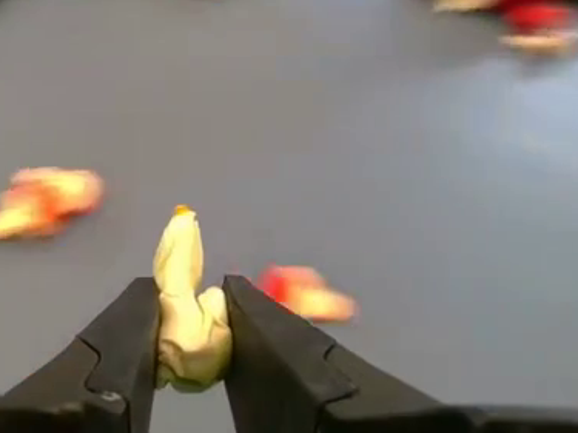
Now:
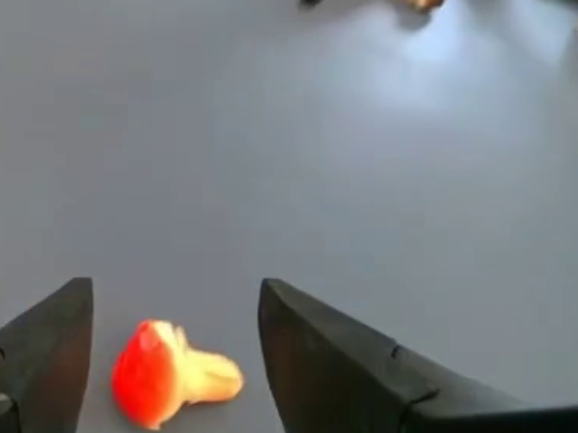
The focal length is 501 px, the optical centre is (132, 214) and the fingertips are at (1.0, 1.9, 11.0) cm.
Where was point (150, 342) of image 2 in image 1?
[280, 283]
